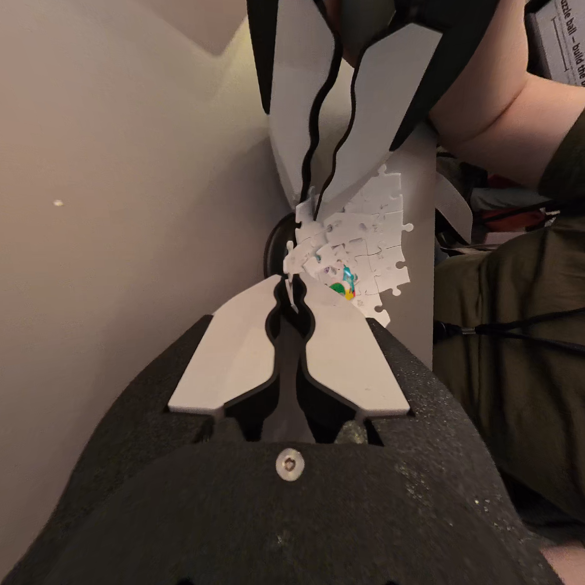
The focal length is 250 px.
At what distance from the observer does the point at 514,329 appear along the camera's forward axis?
298 mm

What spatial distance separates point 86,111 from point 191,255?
0.08 meters

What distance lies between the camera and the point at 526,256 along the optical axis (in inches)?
12.53

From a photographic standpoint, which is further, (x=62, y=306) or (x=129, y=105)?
(x=129, y=105)

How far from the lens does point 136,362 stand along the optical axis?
0.12 meters

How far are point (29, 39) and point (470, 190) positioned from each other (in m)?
2.27

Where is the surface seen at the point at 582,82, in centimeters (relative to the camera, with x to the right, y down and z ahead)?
(55.4, -40.0, 46.8)

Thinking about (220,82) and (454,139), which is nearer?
(220,82)

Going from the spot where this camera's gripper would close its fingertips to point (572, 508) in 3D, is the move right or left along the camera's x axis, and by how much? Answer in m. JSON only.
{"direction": "right", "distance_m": 0.300}

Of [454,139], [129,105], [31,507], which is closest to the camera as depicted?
[31,507]

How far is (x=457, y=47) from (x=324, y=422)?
14.4cm

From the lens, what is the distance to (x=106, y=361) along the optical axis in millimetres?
110

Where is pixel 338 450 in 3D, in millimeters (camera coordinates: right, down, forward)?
(10, 33, 52)

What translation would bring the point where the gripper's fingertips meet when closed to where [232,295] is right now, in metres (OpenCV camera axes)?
(-0.034, 0.010, 0.000)

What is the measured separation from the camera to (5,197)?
99 mm

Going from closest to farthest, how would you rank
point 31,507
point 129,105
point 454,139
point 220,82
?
point 31,507, point 129,105, point 220,82, point 454,139

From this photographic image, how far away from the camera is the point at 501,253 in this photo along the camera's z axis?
1.161 ft

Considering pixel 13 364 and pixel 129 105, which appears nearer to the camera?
pixel 13 364

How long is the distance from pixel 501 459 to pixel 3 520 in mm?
457

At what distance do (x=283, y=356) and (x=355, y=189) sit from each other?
0.11 metres

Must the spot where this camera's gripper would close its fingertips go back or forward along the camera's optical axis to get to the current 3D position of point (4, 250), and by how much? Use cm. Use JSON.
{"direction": "back", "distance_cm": 4.6}

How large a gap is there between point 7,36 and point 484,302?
471 millimetres

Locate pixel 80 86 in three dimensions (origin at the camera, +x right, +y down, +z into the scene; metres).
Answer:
(-0.101, -0.098, 0.117)

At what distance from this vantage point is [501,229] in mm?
1724

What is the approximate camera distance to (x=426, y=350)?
0.24 meters

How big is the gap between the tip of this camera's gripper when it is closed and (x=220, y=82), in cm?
13.2

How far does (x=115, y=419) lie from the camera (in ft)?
0.20
